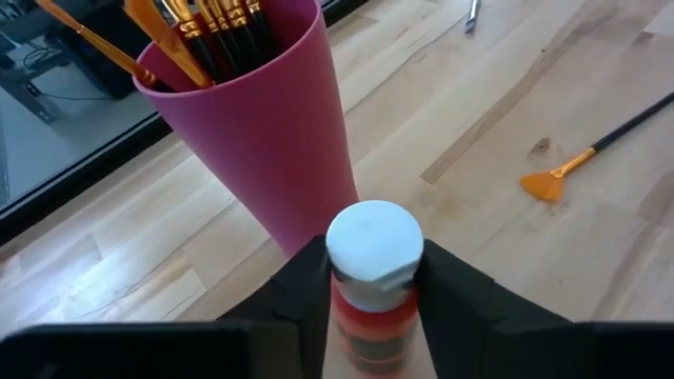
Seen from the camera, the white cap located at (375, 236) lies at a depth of 10 cm.
